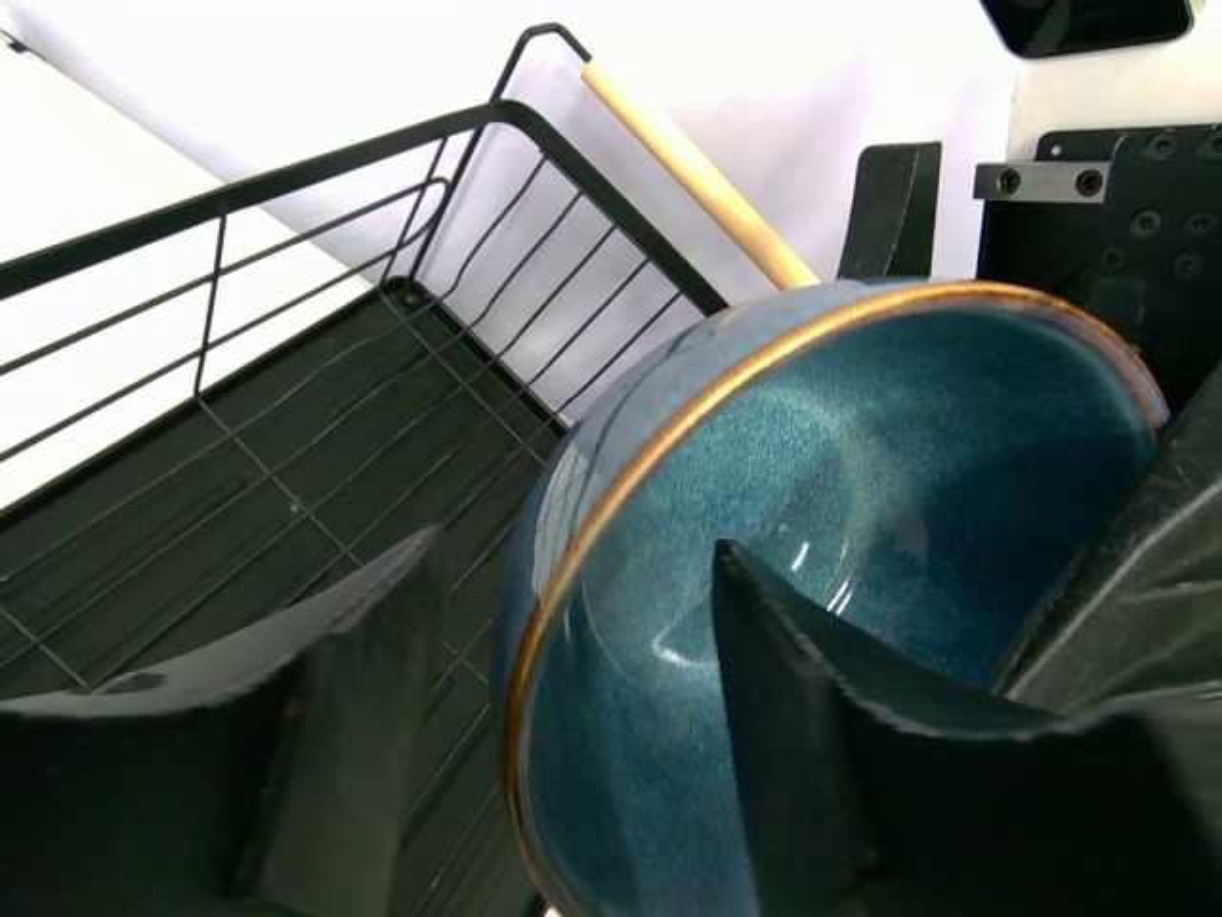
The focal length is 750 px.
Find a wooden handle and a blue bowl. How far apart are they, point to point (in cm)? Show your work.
Wooden handle: pixel (655, 128), depth ≈ 38.0 cm
Blue bowl: pixel (913, 447), depth ≈ 16.2 cm
Offset across the image ≈ 17.2 cm
Depth offset = 38.0 − 16.2 = 21.8 cm
Total distance = √(offset across the image² + depth offset²) = √(17.2² + 21.8²) = 27.8 cm
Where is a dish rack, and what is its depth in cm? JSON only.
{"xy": [409, 405], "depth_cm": 44.7}
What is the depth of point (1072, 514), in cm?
15.1
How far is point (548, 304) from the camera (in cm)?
46.9
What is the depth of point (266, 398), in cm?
40.2
